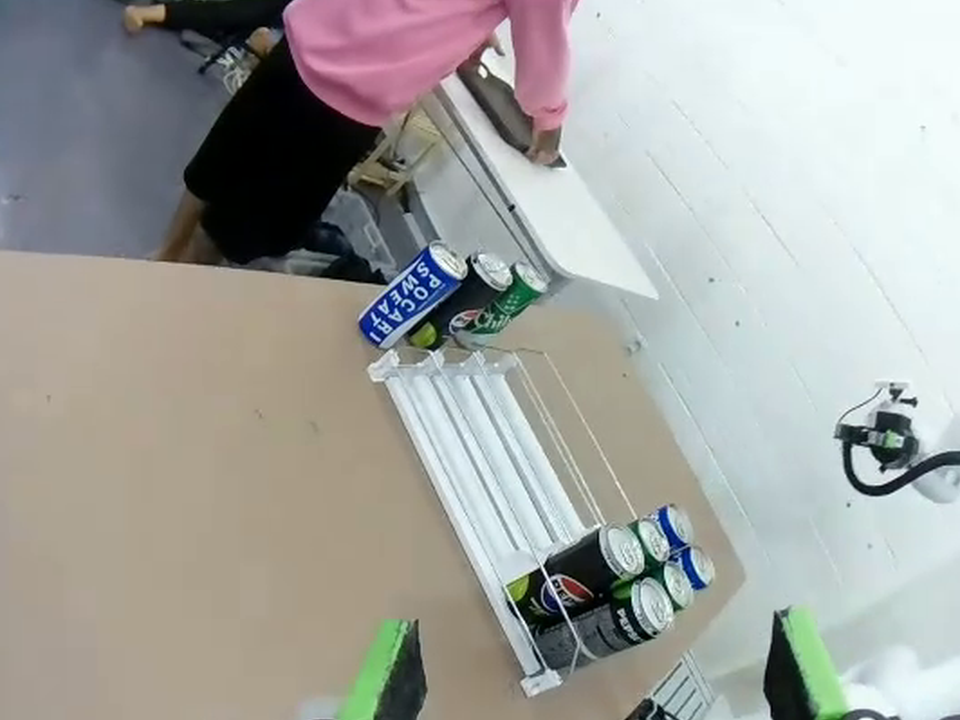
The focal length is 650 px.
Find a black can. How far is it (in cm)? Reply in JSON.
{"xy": [605, 556], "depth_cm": 56.3}
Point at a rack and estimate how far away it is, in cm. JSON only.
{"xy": [518, 498], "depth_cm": 74.9}
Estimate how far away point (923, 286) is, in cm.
163.5
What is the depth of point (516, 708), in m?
0.584
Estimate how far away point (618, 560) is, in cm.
56.5
